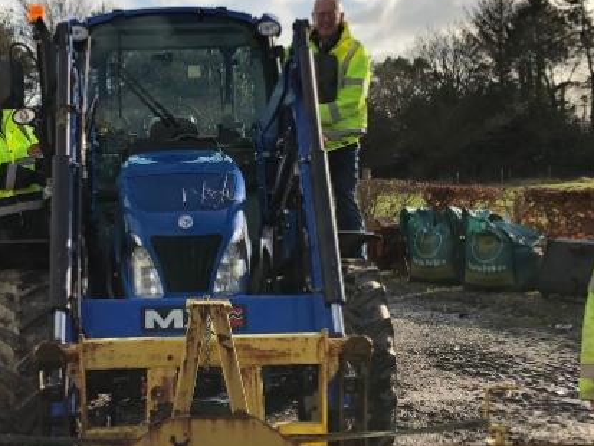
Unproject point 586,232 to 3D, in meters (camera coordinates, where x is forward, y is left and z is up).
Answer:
(15.30, -4.35, -0.15)

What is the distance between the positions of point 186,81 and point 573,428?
3.39 metres

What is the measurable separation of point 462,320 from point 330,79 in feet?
21.2

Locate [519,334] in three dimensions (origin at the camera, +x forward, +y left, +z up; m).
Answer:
(10.30, -2.28, -1.16)

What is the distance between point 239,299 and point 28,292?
46.6 inches

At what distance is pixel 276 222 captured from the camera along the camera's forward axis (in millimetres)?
5394

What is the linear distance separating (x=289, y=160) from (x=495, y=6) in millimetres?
57266

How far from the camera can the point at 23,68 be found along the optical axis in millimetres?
5361

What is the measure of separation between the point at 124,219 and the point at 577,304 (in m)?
8.33

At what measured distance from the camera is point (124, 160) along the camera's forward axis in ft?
18.6

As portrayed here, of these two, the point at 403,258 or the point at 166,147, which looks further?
the point at 403,258

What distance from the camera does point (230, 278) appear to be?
4614 mm

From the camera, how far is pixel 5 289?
15.6 ft

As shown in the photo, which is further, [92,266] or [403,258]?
[403,258]

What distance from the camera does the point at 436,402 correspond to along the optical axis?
24.0 feet

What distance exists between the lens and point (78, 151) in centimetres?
497

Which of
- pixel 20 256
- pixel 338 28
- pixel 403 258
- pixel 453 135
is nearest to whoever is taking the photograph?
pixel 20 256

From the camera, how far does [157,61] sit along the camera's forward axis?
19.0 ft

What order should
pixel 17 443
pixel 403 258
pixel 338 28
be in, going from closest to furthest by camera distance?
pixel 17 443, pixel 338 28, pixel 403 258

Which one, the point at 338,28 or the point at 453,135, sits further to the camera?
the point at 453,135

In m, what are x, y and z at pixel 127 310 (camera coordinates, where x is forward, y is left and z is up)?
(4.22, 0.75, -0.38)

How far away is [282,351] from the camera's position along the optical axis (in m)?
3.99

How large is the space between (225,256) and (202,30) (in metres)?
1.82
